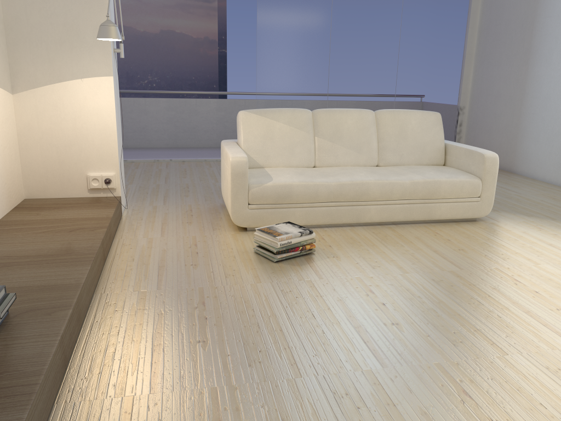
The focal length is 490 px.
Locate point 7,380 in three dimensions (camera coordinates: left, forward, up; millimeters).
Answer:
(861, 1532, -536)

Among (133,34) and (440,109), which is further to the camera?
(133,34)

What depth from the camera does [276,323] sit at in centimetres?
226

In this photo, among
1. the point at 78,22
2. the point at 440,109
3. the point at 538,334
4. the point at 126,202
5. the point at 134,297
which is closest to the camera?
the point at 538,334

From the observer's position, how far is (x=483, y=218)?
410cm

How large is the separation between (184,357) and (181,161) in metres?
4.74

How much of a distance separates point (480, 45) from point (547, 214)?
3.44 m

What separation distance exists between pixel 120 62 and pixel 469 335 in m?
10.3

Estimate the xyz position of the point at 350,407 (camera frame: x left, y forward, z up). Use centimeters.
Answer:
(-24, 170, -69)

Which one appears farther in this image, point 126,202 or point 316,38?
point 316,38

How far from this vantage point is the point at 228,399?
172 centimetres

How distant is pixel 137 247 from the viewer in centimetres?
322

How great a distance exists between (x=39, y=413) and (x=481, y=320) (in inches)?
75.0

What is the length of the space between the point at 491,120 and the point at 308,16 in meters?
2.84

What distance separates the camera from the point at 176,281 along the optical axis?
270cm

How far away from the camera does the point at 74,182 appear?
149 inches

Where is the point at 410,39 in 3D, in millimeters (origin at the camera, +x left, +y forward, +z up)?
(-1789, 6709, 2356)

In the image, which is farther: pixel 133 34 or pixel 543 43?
pixel 133 34

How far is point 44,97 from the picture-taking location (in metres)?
3.59

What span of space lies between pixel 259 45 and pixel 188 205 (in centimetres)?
296

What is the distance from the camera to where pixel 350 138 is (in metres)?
4.18

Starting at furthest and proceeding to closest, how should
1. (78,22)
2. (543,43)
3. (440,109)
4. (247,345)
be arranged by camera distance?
(440,109), (543,43), (78,22), (247,345)

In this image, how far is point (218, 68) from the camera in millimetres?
13647
